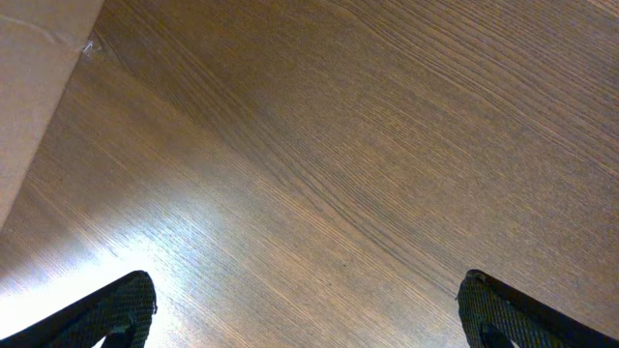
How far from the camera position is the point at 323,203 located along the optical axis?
32.0 cm

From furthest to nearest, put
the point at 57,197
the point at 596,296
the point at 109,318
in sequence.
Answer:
the point at 57,197 > the point at 596,296 > the point at 109,318

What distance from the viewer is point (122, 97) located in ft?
1.218

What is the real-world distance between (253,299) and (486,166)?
273 mm

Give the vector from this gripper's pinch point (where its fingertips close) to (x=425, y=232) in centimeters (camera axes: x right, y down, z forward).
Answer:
(10.9, 2.1, 20.3)

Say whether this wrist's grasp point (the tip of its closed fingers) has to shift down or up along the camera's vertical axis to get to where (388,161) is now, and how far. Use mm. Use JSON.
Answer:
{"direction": "up", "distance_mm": 46}

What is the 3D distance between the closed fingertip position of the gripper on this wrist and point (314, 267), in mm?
240

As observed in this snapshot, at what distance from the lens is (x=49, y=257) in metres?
0.417

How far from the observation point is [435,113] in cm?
28.9

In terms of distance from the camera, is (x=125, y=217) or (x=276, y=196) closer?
(x=276, y=196)

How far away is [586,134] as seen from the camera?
0.261m

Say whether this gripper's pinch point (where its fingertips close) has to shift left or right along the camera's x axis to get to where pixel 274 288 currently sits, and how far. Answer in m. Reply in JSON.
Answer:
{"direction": "left", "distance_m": 0.039}

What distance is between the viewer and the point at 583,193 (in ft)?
0.868

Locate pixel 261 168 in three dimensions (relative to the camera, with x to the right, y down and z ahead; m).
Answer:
(-0.052, -0.007, 0.334)

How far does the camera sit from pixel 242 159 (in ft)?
1.110

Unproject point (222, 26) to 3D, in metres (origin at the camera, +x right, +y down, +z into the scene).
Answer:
(-0.094, -0.159, 0.334)

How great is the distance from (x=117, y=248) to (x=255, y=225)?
0.191 m

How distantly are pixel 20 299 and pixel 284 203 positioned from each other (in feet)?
1.374

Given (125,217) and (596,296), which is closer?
(596,296)

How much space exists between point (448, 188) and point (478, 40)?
0.135 m

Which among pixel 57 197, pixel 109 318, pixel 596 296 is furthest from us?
pixel 57 197

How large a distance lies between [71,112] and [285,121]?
0.938 feet

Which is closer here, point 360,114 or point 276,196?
point 360,114

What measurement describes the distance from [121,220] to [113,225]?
0.55 inches

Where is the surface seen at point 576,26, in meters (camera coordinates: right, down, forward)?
(0.221, -0.123, 0.258)

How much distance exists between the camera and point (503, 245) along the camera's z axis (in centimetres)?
28.2

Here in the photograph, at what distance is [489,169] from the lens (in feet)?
0.921
